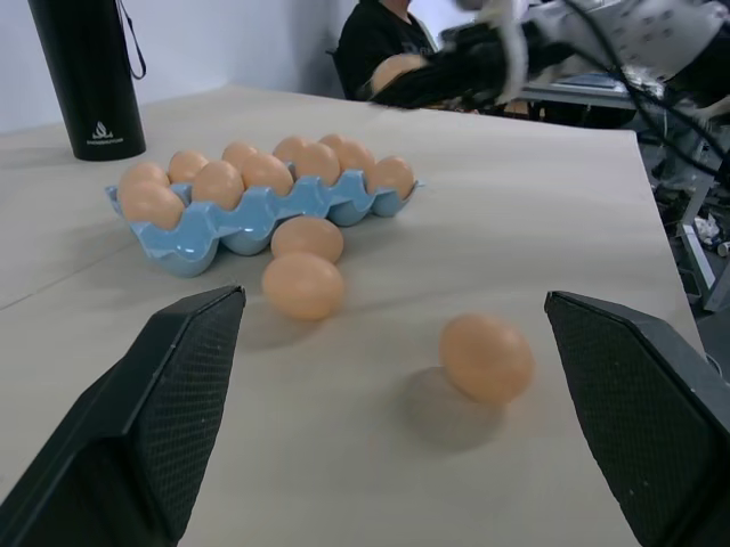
Q1. Can you tell how far the spot at pixel (47, 282) is from the camera (centimetres)?
A1. 29.2

Q2. How far does the camera sit from the spot at pixel (316, 158) (centimetres)?
A2. 37.6

Q3. Of the spot at pixel (97, 272) and the spot at pixel (678, 514), which one is farther from the camera?
A3. spot at pixel (97, 272)

Q4. Of the spot at pixel (683, 425) and the spot at pixel (451, 43), which has the smaller depth?
A4. spot at pixel (683, 425)

